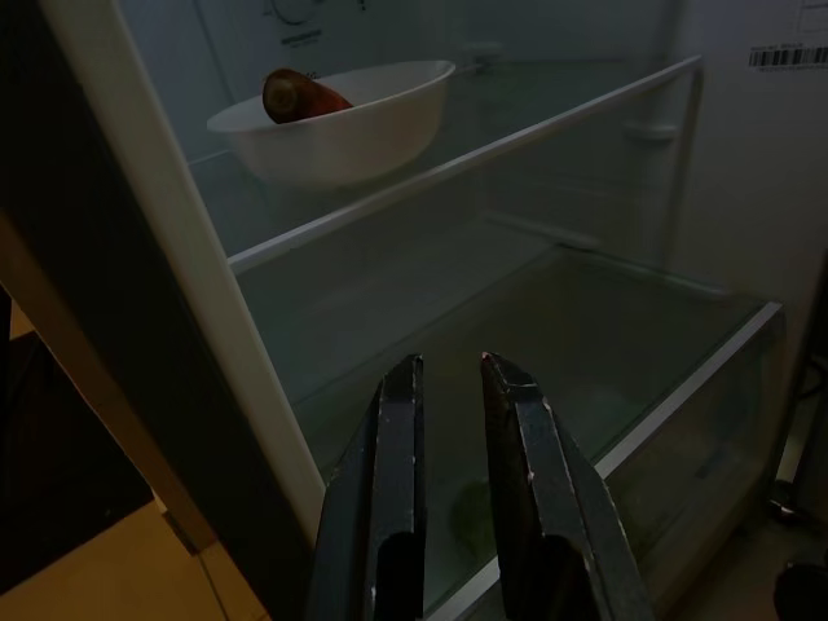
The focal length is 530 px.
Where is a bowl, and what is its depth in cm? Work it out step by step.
Location: (346, 148)
Opposite edges: (239, 159), (443, 101)
Size in the image = √((443 − 239)² + (159 − 101)²) = 212 px
Real size ≈ 12.8 cm
Distance from the camera = focal length × real size / size in the image = 530 × 12.8 / 212 = 32.0 cm
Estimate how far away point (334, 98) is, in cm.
31.4
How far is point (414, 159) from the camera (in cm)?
32.7
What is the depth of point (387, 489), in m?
0.07
